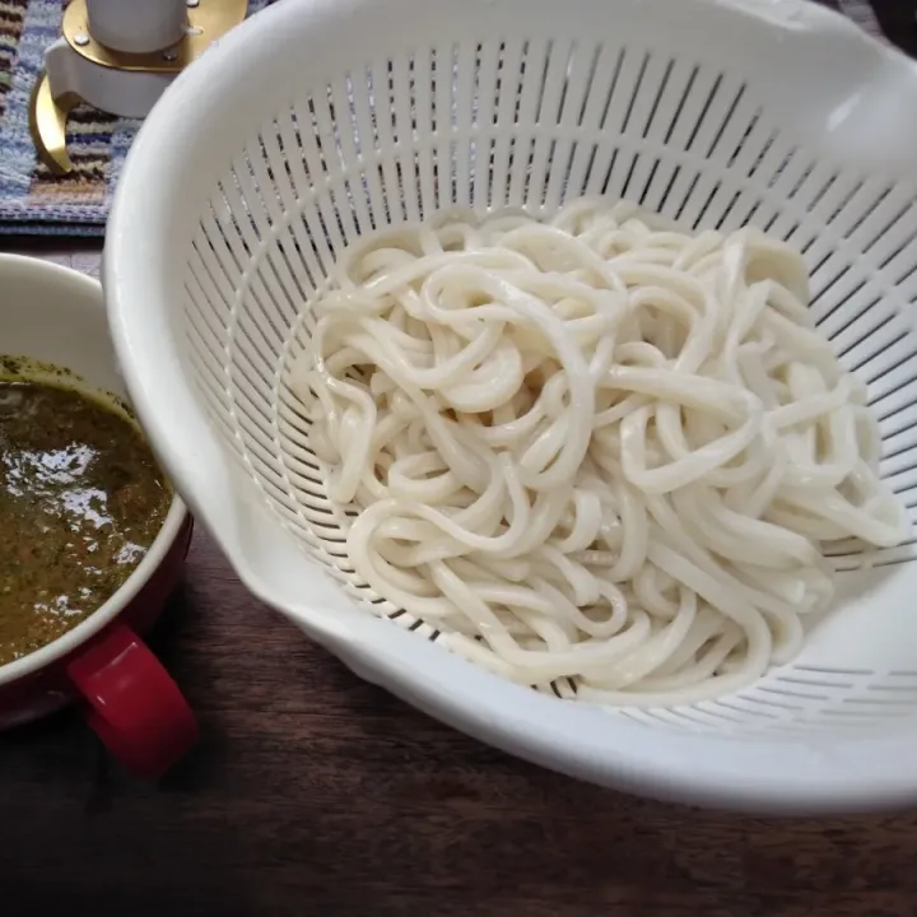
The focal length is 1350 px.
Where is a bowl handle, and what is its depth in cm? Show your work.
Location: (134, 703)
Endpoints: (99, 643), (170, 767)
Size in the image = √((170 - 99)² + (767 - 643)²) = 143 px
True size ≈ 3.3 cm
Distance = focal length · true size / size in the image = 1350 · 3.3 / 143 = 31.2 cm
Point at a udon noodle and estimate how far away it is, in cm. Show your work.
Location: (592, 446)
Endpoints: (312, 334), (893, 543)
Size in the image = √((893 - 312)² + (543 - 334)²) = 617 px
True size ≈ 16.8 cm
Distance = focal length · true size / size in the image = 1350 · 16.8 / 617 = 36.8 cm
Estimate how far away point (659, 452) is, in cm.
36.5
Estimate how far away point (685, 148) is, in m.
0.40
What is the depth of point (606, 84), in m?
0.39
